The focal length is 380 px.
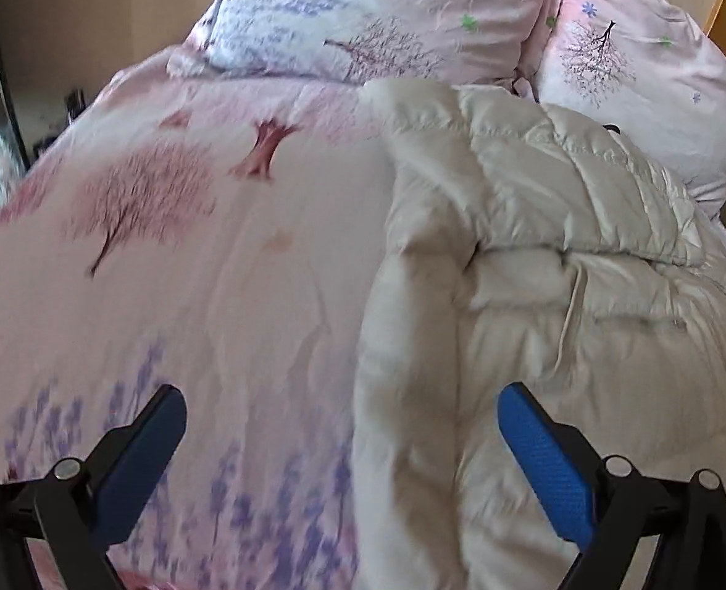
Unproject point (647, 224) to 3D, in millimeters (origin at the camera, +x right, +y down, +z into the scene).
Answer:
(266, -62, 276)

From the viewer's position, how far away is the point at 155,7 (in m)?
0.41

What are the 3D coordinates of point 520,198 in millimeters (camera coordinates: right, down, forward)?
(110, -66, 242)

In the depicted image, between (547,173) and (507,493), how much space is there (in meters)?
0.23

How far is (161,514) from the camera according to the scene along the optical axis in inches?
5.29

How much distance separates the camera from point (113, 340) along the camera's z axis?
0.578ft

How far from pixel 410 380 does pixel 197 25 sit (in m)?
0.50

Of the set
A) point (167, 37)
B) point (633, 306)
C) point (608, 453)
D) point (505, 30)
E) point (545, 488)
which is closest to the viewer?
point (545, 488)

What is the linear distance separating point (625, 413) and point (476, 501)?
94mm

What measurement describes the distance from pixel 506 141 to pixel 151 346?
29.1 centimetres

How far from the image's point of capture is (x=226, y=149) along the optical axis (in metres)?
0.29

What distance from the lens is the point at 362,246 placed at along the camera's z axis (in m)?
0.26

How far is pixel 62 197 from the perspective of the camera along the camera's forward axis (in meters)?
0.22

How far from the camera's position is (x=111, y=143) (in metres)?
0.27

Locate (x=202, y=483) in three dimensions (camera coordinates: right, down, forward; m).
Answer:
(-0.073, 0.088, 0.149)

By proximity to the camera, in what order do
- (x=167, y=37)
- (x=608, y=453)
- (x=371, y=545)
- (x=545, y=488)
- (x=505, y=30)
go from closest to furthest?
(x=545, y=488), (x=371, y=545), (x=608, y=453), (x=505, y=30), (x=167, y=37)

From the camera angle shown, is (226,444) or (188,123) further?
(188,123)

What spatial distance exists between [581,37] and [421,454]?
572 millimetres

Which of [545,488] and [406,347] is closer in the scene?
[545,488]

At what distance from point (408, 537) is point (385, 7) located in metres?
0.47

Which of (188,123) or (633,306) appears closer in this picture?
(633,306)

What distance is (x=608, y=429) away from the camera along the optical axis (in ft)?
0.50

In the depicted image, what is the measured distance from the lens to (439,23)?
0.36m
